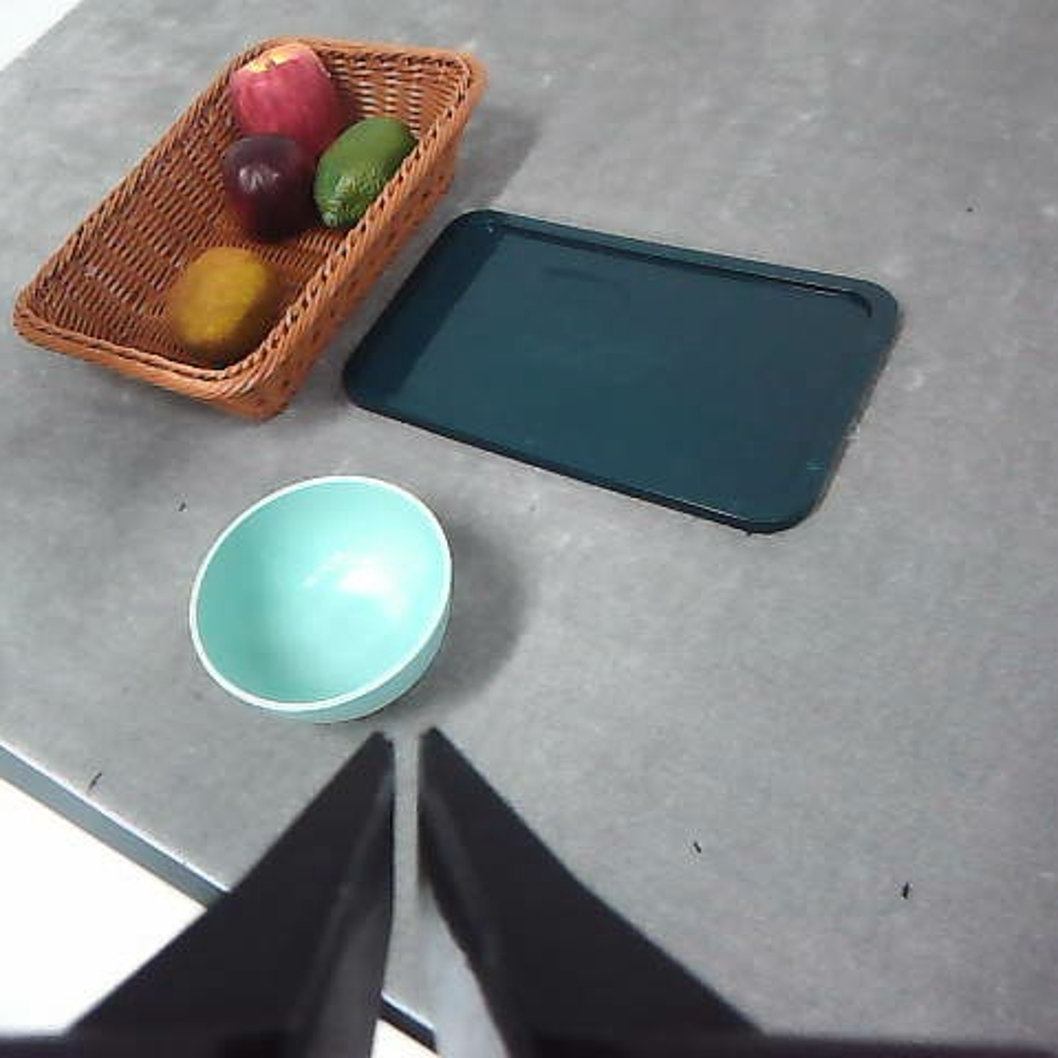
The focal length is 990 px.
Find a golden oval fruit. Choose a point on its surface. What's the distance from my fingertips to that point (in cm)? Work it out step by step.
Where the fingertips would meet: at (409, 765), depth ≈ 12.3 cm
Golden oval fruit: at (223, 300), depth ≈ 56.4 cm
Forward = object depth - fingertip depth = 56.4 - 12.3 = 44.1 cm
Right of the fingertips ≈ -10.2 cm
Down from the fingertips ≈ -15.8 cm
Distance = √(forward² + right² + down²) = √(44.1² + (-10.2)² + (-15.8)²) = 47.9 cm
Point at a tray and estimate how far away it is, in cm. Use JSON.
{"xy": [629, 362], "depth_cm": 53.4}
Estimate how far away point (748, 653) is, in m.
0.432
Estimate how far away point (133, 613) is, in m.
0.522
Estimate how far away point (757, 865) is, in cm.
38.4
